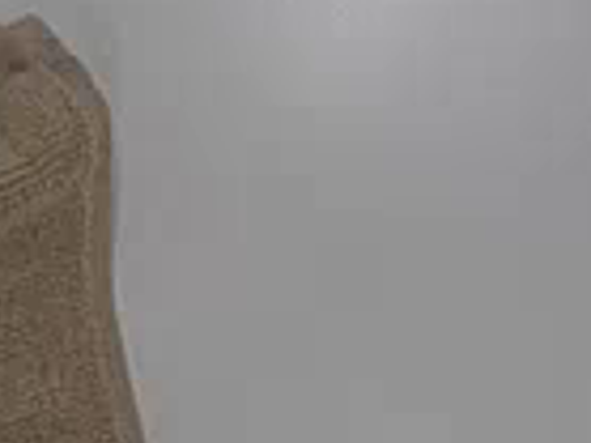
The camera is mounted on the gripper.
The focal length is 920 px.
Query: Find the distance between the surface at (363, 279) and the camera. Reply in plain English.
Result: The surface at (363, 279) sits 310 millimeters from the camera.
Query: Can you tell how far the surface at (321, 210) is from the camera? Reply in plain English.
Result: From the lens, the surface at (321, 210) is about 301 millimeters away.
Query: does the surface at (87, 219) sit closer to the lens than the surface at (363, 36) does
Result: yes
